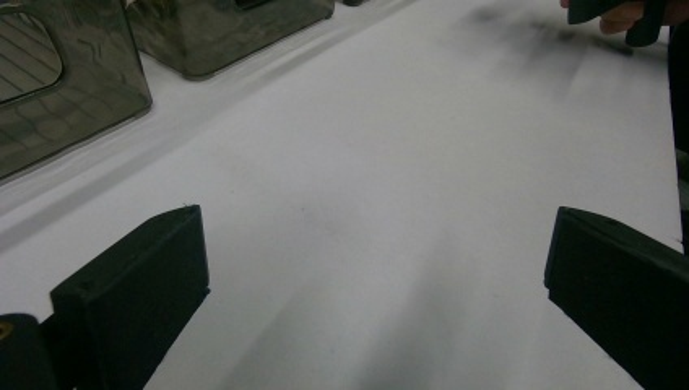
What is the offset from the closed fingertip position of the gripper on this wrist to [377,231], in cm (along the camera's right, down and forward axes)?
(0.5, 0.9, 4.6)

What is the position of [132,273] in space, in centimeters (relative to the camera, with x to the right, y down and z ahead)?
(-3.8, 1.4, 6.3)

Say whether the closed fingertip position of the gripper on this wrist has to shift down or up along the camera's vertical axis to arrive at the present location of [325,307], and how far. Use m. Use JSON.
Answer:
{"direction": "down", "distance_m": 0.035}

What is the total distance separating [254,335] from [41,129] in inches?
4.93

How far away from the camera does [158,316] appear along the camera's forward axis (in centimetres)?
7.0

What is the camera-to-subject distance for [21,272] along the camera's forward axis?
0.125m

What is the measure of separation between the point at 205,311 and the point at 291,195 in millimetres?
63

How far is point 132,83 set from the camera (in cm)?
17.1

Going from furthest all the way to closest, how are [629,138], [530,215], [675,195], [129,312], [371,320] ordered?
[629,138], [675,195], [530,215], [371,320], [129,312]

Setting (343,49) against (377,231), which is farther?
(343,49)

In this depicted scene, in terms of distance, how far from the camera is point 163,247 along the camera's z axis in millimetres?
71

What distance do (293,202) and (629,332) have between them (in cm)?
12.7

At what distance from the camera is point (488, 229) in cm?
17.0

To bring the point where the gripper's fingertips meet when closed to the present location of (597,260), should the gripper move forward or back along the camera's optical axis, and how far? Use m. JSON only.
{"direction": "back", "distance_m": 0.045}

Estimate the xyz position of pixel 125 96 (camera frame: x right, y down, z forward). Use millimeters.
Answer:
(-107, -48, 172)

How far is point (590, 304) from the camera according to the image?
72 mm

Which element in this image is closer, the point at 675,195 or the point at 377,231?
the point at 377,231

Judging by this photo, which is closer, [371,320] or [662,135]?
[371,320]

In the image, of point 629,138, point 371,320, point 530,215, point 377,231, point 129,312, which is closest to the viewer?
point 129,312

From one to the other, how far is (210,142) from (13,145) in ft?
0.249

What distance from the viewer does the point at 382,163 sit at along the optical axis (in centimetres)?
18.9

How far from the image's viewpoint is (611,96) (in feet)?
0.910

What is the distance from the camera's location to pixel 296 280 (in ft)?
0.454

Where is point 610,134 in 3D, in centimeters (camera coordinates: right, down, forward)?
(18.3, -4.2, 24.1)

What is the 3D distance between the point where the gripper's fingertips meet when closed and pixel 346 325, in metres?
0.045

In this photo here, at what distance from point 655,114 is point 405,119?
0.681 feet

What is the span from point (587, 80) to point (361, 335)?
29.2cm
